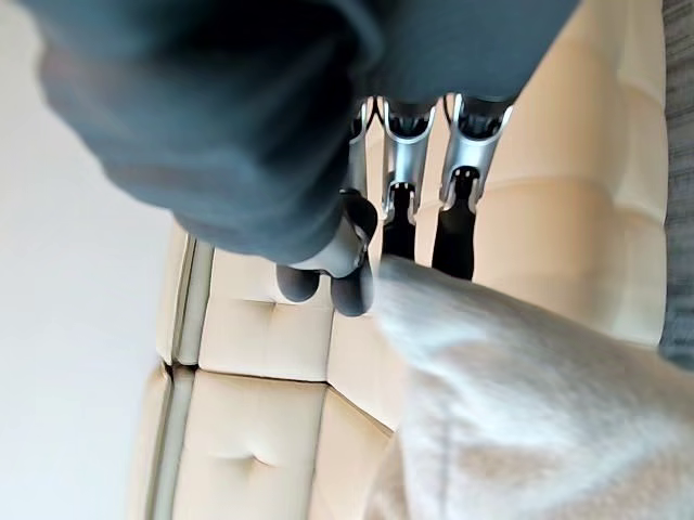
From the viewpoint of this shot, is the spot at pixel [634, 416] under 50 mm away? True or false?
False.
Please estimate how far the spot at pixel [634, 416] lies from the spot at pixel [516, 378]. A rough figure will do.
Approximately 31 mm.
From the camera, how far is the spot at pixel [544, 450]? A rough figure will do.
Approximately 102 mm.
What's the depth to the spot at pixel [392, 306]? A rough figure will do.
Approximately 122 mm.
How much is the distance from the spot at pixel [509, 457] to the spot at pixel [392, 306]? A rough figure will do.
Approximately 58 mm.
